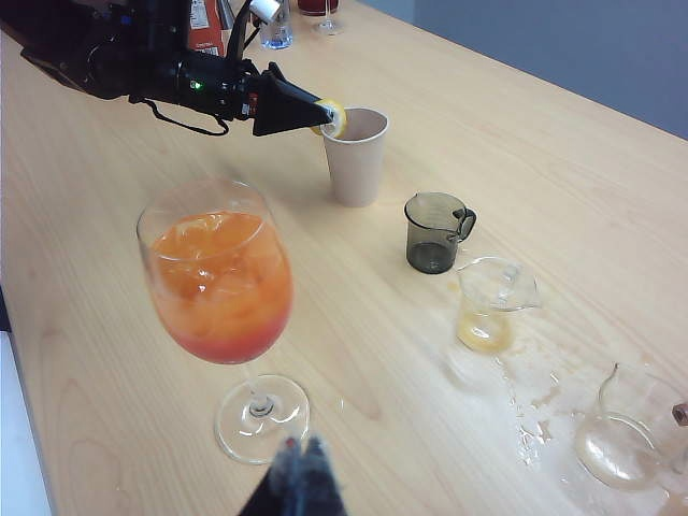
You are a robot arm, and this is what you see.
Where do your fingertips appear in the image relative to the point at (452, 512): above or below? Above.
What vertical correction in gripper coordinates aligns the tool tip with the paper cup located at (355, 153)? 9.2 centimeters down.
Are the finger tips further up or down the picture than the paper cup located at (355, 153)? Down.
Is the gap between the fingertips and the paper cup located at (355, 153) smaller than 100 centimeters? Yes.
